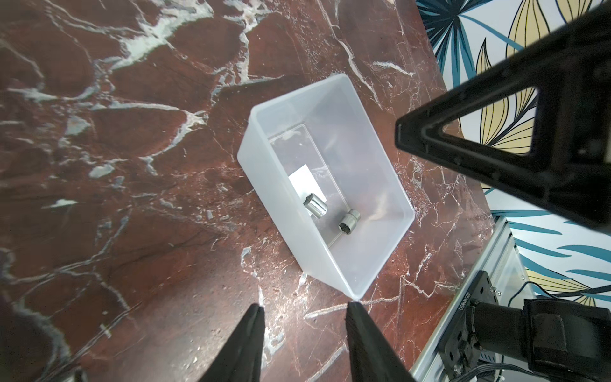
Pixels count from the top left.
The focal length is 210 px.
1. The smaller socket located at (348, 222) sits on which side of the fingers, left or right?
right
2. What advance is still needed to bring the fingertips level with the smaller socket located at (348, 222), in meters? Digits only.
0.132
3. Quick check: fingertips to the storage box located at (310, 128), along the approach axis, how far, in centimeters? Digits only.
18.7
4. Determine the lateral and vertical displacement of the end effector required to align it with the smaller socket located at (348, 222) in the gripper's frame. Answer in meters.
0.049 right, 0.046 down
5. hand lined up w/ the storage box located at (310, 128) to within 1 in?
No.
